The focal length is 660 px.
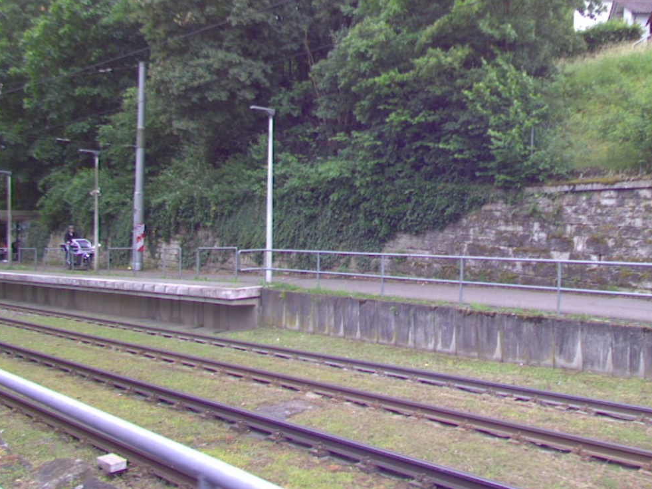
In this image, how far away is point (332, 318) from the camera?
46.4 ft

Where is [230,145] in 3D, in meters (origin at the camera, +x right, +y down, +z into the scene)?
(-3.51, -3.65, 25.68)

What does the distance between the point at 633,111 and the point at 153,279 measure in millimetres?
15825

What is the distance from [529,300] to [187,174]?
16.9 metres

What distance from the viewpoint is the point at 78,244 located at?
28.4m

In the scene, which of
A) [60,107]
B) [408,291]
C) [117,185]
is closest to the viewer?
[408,291]

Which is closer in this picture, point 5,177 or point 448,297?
point 448,297

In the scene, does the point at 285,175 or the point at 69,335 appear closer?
the point at 69,335

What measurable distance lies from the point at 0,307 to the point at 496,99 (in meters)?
19.9

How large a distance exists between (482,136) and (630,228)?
157 inches

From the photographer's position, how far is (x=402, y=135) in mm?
16379

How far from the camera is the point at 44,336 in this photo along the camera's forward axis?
17970 millimetres

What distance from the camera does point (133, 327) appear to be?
17.8 metres

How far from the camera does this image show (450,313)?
38.2 feet

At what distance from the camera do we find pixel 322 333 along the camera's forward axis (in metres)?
14.4

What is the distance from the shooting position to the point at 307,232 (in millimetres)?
19119

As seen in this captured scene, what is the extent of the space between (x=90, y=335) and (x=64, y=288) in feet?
20.2

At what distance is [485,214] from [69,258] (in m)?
19.2

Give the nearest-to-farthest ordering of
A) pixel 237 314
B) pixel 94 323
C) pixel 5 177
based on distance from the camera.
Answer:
1. pixel 237 314
2. pixel 94 323
3. pixel 5 177

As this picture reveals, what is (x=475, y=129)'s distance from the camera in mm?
14734

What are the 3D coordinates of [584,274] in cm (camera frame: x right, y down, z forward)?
(514, 59, 1265)

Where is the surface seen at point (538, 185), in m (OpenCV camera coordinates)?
(4.53, -1.23, 13.68)

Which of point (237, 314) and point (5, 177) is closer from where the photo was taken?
point (237, 314)
